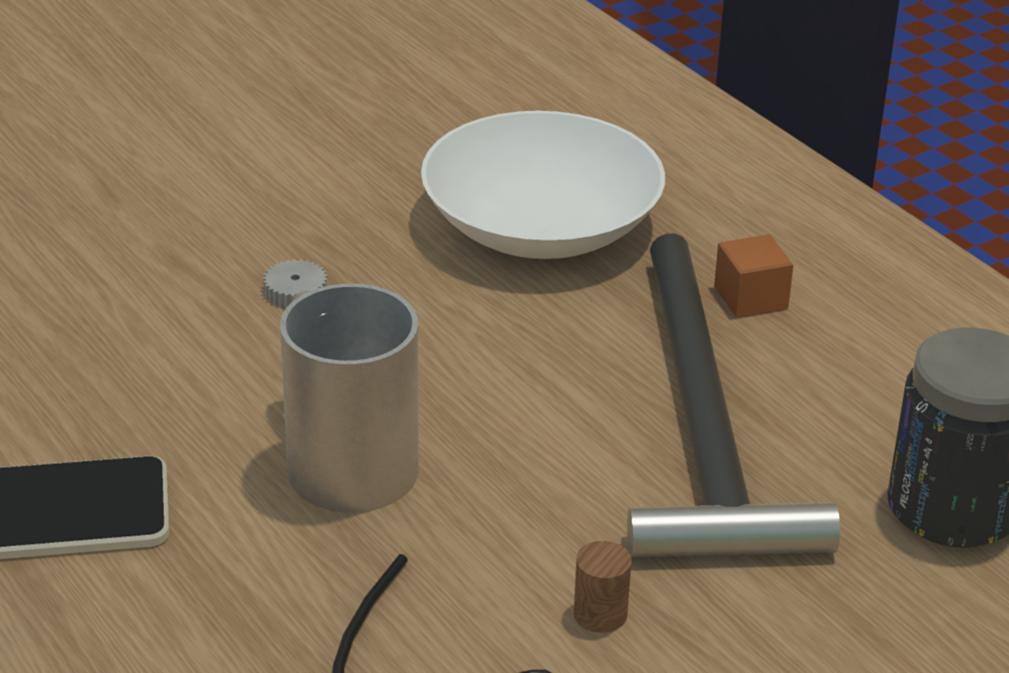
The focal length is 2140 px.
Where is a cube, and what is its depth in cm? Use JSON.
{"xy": [753, 275], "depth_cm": 130.6}
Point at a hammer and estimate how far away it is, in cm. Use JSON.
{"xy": [714, 449], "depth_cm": 117.9}
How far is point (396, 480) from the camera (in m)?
1.168
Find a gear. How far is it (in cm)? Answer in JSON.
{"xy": [292, 280], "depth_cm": 132.8}
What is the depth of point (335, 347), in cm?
118.8
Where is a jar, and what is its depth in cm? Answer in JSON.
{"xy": [955, 440], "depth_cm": 110.9}
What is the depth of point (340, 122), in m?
1.504
